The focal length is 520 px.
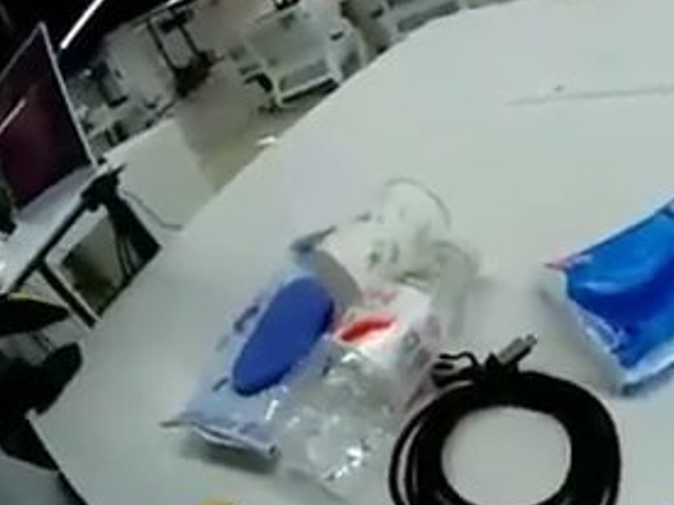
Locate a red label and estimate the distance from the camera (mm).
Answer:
(367, 328), 275 mm

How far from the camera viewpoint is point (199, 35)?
505.6cm

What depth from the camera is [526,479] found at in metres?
0.212

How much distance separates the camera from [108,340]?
0.602 m

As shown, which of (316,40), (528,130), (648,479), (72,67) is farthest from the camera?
(72,67)

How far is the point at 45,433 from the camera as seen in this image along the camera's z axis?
511mm

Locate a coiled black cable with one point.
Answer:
(506,467)

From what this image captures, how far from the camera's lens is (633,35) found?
57.6 cm

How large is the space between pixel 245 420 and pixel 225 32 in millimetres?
5477

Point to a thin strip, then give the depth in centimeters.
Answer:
[641,91], 44.3 centimeters

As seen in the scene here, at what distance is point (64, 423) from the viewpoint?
501mm

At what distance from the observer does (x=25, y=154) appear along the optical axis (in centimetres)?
76.5

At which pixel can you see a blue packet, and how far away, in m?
(670, 279), 0.237 m

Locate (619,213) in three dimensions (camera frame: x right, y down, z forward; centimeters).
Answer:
(19.5, -3.0, 32.1)

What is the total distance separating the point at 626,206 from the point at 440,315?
16.5 cm

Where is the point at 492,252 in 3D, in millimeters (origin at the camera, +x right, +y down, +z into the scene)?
(111, -1, 360)

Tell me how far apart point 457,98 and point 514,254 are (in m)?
0.364

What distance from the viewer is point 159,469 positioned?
357 millimetres

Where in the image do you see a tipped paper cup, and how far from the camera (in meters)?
(387,235), 0.331 meters

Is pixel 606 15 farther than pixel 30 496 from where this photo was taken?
Yes

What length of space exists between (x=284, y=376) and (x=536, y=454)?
189mm

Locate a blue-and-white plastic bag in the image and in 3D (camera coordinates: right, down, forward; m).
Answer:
(269, 345), at (-0.052, 0.070, 0.388)

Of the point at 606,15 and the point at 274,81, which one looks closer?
the point at 606,15
